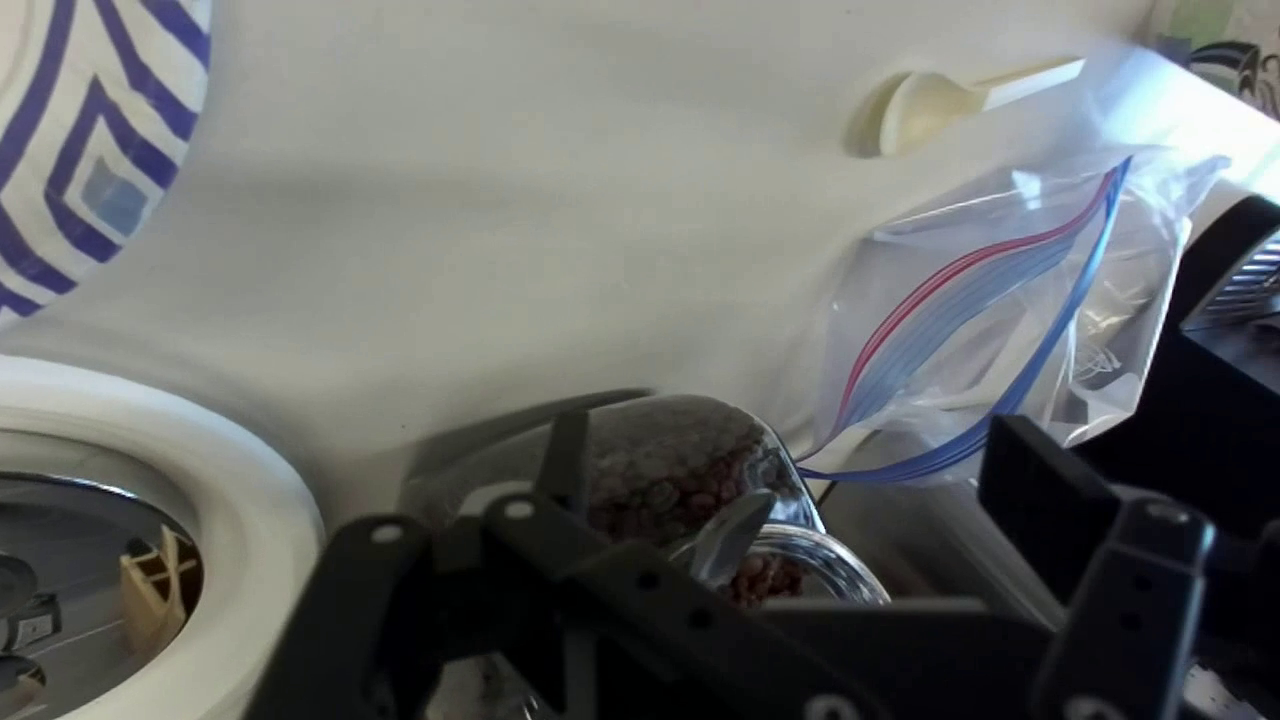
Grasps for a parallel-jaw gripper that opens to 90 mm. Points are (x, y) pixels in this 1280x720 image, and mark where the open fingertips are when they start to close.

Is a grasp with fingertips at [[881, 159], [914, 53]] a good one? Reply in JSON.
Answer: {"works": true}

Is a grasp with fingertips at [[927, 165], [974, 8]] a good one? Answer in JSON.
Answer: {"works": true}

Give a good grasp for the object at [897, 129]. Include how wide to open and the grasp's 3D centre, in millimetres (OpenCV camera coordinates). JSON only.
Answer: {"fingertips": [[927, 152], [942, 23]], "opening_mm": 62, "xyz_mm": [122, -114, 311]}

